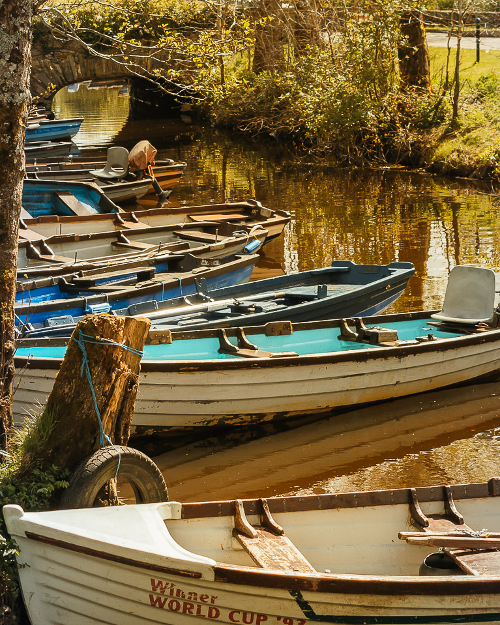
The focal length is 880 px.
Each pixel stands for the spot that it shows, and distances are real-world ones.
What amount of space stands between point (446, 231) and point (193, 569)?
1394 centimetres

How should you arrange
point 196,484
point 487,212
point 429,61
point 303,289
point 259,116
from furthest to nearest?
point 259,116, point 429,61, point 487,212, point 303,289, point 196,484

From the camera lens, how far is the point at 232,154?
29.7 metres

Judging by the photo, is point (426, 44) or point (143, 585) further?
point (426, 44)

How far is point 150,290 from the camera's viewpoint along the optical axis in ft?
35.6

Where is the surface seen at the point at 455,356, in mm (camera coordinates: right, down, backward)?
(2384, 513, -10076)

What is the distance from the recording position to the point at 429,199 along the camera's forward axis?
21104 millimetres

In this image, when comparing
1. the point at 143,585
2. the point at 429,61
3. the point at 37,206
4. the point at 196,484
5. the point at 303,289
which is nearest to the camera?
the point at 143,585

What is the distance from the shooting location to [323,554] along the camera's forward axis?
20.4 feet

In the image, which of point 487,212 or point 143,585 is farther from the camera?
point 487,212

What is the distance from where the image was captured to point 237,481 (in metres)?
8.58

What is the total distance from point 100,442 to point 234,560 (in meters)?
1.29

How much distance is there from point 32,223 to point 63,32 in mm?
5386

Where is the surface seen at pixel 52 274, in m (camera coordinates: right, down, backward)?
(-2.48, -0.48, -11.08)

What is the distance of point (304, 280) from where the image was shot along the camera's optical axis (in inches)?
477

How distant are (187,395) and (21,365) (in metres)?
1.63

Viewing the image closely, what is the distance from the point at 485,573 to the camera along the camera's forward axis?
578 cm

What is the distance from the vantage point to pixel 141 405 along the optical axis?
858 centimetres

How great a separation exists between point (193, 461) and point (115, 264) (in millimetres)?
3386

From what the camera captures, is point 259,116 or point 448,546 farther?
point 259,116

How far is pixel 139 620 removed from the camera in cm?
551

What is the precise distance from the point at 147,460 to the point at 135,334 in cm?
93

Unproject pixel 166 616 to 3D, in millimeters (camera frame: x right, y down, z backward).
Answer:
(-514, 1880, -5461)
